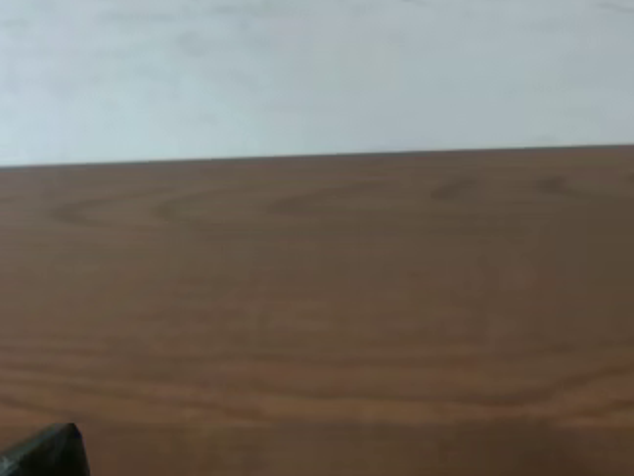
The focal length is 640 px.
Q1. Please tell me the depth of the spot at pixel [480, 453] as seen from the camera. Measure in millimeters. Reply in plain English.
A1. About 297 millimetres from the camera.

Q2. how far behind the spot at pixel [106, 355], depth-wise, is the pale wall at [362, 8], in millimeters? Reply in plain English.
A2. The pale wall at [362, 8] sits 138 millimetres further back.

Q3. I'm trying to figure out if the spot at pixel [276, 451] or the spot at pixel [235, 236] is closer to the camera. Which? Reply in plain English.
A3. Closer: the spot at pixel [276, 451]

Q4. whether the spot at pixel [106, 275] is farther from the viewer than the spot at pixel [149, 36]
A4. Nope.

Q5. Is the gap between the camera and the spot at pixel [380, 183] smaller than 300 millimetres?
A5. Nope.

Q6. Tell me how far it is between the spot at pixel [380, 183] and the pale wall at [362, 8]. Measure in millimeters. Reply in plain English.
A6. Somewhere around 148 millimetres.

